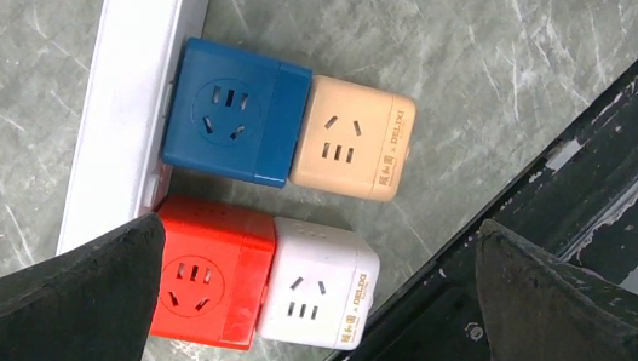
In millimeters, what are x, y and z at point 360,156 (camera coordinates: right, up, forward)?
(21, 12, 266)

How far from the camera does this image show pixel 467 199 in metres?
0.351

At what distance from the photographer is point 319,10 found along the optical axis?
30.6 centimetres

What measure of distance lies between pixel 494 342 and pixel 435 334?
237mm

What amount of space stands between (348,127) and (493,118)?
131 millimetres

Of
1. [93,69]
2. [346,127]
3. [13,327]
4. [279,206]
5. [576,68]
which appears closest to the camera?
[13,327]

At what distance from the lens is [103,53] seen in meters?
0.213

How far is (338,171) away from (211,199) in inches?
3.47

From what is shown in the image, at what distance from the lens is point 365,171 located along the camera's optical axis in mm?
267

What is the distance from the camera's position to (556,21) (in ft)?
1.118

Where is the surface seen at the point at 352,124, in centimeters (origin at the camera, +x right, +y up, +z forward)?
(1.7, 2.8, 26.2)

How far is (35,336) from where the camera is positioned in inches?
3.49

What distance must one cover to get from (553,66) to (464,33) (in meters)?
0.071

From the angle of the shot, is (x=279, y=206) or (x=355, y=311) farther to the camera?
(x=279, y=206)

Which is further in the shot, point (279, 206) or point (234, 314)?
point (279, 206)

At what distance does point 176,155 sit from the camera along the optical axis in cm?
24.1

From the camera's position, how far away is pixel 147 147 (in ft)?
0.729

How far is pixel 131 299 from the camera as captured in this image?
127 mm

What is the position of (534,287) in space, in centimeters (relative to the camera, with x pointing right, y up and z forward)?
(4.3, -2.1, 10.2)

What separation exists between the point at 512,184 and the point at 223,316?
221 mm

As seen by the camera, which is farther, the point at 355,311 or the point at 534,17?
the point at 534,17

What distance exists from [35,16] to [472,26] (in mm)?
253

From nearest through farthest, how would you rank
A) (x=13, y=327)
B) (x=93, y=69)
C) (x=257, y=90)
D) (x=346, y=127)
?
(x=13, y=327) → (x=93, y=69) → (x=257, y=90) → (x=346, y=127)
